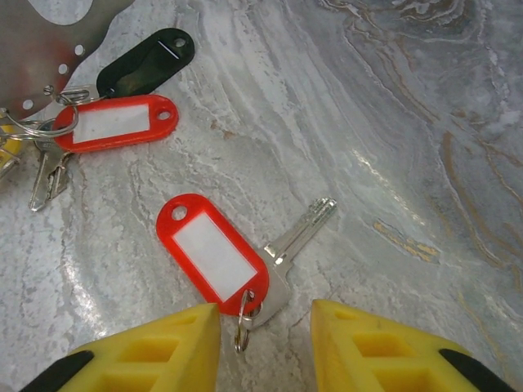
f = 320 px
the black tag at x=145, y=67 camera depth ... 0.142 m.
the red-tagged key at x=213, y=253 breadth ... 0.021 m.
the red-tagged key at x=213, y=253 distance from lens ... 0.108 m.
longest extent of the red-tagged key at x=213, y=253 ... 0.048 m.
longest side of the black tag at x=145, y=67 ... 0.049 m.
